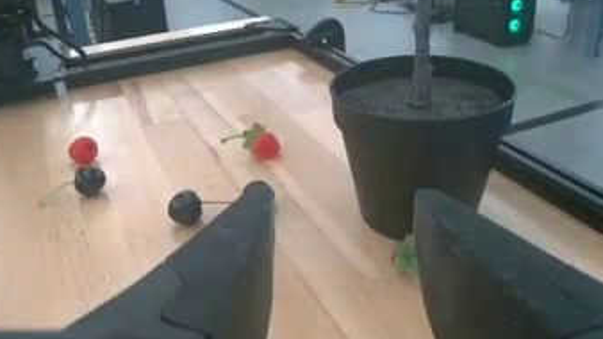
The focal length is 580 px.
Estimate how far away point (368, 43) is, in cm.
292.8
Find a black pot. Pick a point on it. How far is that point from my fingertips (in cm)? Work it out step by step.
Where the fingertips would meet: pixel (346, 235), depth ≈ 10.9 cm
Black pot: pixel (414, 154), depth ≈ 34.8 cm
Ahead = object depth - fingertip depth = 34.8 - 10.9 = 23.9 cm
Right of the fingertips ≈ 6.5 cm
Down from the fingertips ≈ -0.8 cm
Total distance = √(ahead² + right² + down²) = √(23.9² + 6.5² + (-0.8)²) = 24.8 cm
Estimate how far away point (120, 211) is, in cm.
45.5
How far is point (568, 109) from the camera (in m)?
2.171
